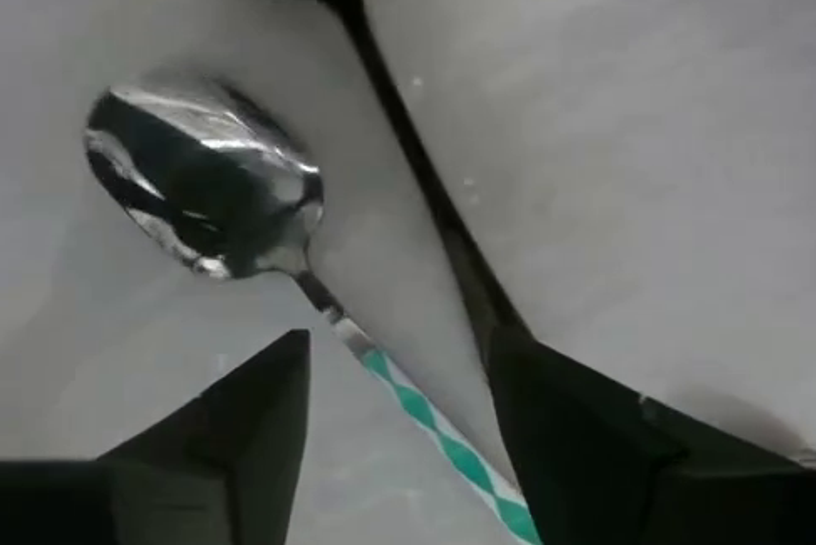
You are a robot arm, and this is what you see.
Which sideways nudge to the teal handle @ (x=495, y=488) is the risky one with the spoon @ (x=200, y=166) nearby, right or left from the camera's view?
=> left
Using pixel coordinates with the origin at the top-left corner, does the teal handle @ (x=495, y=488) have a smaller x value than the spoon @ (x=200, y=166)?
=> no
